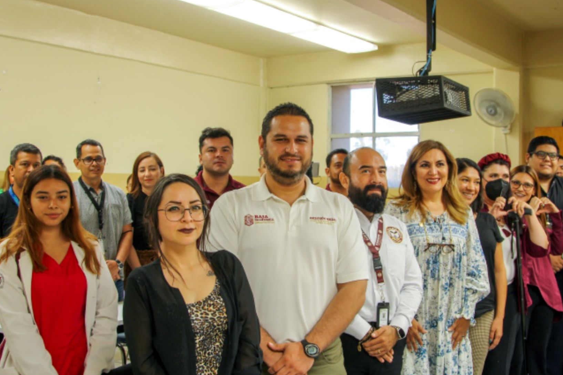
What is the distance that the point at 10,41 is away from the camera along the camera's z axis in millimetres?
6423

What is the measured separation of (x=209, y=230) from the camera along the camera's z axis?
2141mm

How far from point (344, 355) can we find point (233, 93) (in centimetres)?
718

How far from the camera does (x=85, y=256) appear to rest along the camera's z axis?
237cm

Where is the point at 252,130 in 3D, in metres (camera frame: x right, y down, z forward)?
(-0.48, -0.94, 9.52)

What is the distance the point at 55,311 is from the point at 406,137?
7.13m

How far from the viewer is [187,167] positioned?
27.6 ft

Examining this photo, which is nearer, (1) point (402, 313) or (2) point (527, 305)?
(1) point (402, 313)

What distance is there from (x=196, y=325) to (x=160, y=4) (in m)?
5.60

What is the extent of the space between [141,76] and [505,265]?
19.3ft

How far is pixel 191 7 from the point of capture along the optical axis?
6.74m

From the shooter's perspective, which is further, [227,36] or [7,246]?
[227,36]

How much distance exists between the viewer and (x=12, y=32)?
642cm

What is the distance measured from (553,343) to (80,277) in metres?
3.28

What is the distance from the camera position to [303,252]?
208cm

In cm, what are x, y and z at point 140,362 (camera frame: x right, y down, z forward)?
(-42, 52, 172)

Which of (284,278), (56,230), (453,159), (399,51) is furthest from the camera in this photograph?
(399,51)

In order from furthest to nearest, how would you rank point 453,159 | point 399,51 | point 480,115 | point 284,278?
point 399,51 → point 480,115 → point 453,159 → point 284,278

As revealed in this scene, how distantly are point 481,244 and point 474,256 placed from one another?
22 centimetres

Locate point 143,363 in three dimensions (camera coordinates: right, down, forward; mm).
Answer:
(-413, 527, 1727)

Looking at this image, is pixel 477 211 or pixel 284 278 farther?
pixel 477 211

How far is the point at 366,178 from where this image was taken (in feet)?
8.68

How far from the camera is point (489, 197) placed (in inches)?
132
